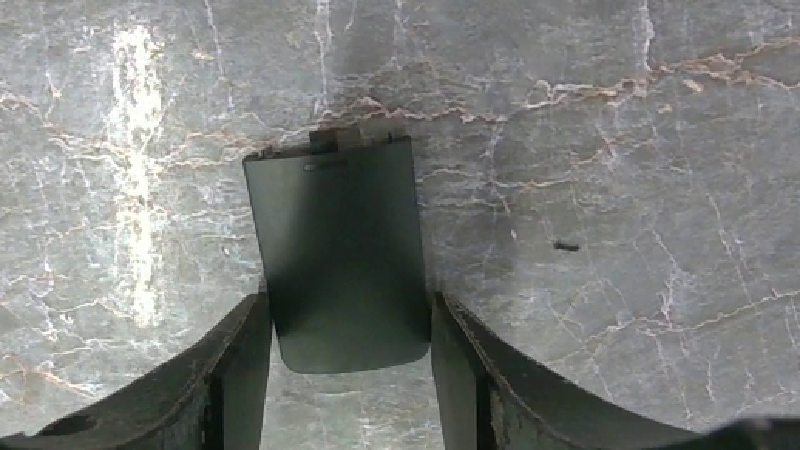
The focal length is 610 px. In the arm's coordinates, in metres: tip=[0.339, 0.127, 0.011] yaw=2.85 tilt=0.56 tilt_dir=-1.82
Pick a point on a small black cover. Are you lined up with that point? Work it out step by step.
Small black cover: pixel (334, 248)
Where the gripper would land: (348, 306)
Offset right in the image ≈ -0.003 m
Offset up in the image ≈ 0.017 m
Image right, in the arm's axes = (cos(yaw), sin(yaw)) = (cos(2.85), sin(2.85)) = (-0.958, 0.287)
Image up, in the arm's axes = (-sin(yaw), cos(yaw)) = (-0.287, -0.958)
Move = offset right × image right + offset up × image up = -0.003 × (-0.958, 0.287) + 0.017 × (-0.287, -0.958) = (-0.002, -0.017) m
New position = tip + move = (0.339, 0.127) + (-0.002, -0.017) = (0.337, 0.110) m
Distance to move = √((-0.002)² + (-0.017)²) = 0.017 m
Lined up (within 0.02 m)? 0.017 < 0.02, so yes
